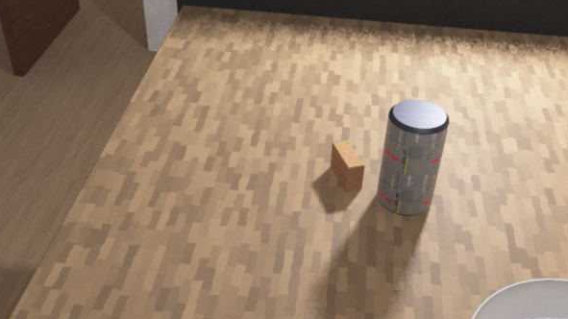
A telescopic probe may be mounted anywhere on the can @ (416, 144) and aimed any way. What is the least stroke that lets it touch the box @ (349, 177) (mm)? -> ~19 mm
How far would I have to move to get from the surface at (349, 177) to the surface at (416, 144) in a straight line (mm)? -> ~111 mm
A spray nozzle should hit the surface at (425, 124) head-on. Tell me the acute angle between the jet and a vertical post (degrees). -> ~2°
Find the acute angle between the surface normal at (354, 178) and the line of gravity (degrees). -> ~90°
